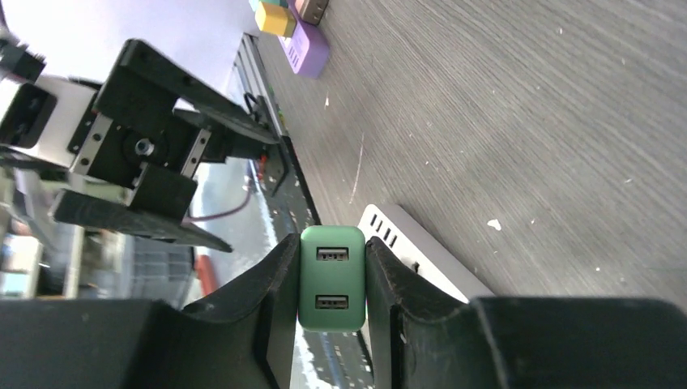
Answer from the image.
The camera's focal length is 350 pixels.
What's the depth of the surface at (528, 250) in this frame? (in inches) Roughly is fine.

Approx. 9 inches.

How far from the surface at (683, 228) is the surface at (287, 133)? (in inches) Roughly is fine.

Approx. 19 inches.

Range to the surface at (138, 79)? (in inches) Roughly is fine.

Approx. 10 inches.

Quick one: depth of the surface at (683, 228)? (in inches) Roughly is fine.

Approx. 7 inches.

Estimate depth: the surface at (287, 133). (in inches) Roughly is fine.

Approx. 22 inches.

